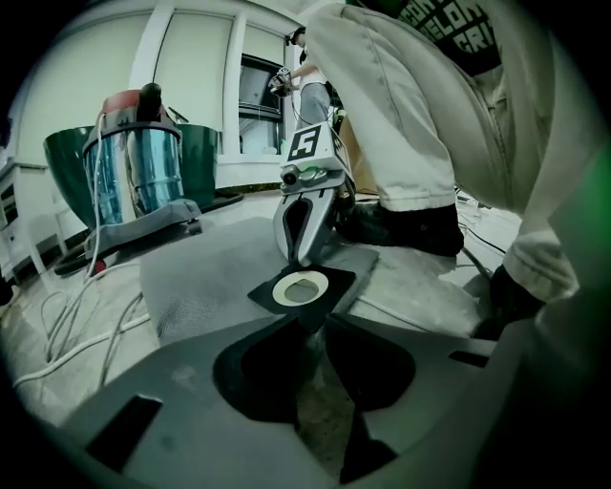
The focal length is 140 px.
The distance between the camera and the point at (x=346, y=325) comes out to 8 centimeters.
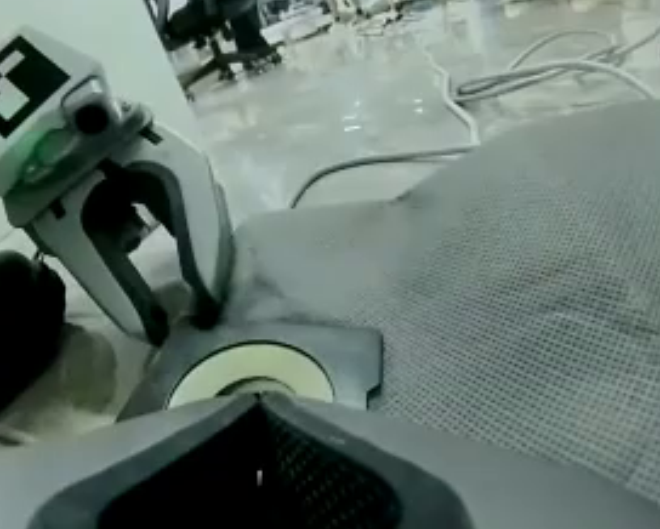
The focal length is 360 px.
The distance between the camera and the point at (x=382, y=134) comes out to 38 centimeters.
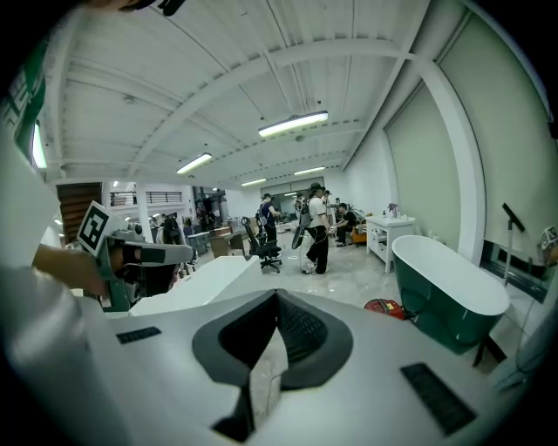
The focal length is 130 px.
The distance between the camera and the point at (x=275, y=157) comes out to 397 centimeters.
